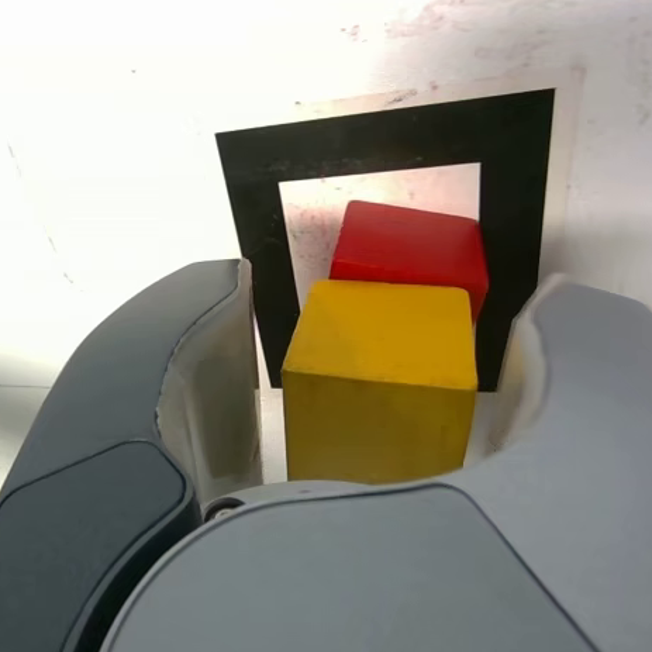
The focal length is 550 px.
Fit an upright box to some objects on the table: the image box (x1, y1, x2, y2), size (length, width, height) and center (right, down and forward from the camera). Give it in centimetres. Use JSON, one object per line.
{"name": "red cube", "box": [330, 200, 489, 322], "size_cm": [4.0, 1.0, 3.8], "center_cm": [2.4, -2.4, 16.5]}

